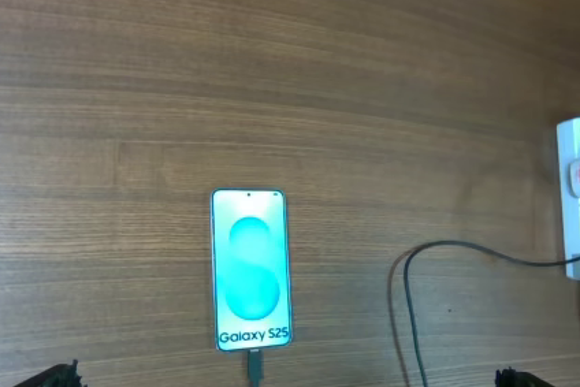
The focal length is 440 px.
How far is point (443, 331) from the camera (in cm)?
48.2
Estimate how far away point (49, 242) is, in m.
0.360
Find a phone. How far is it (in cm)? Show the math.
Position in the image: (249, 212)
Endpoints: (246, 190), (254, 347)
Size in the image = √((254 - 246)² + (347 - 190)²) = 157 px
True size ≈ 14.4 cm
Distance from the camera = focal length · true size / size in the image = 440 · 14.4 / 157 = 40.4 cm
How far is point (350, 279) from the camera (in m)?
0.450
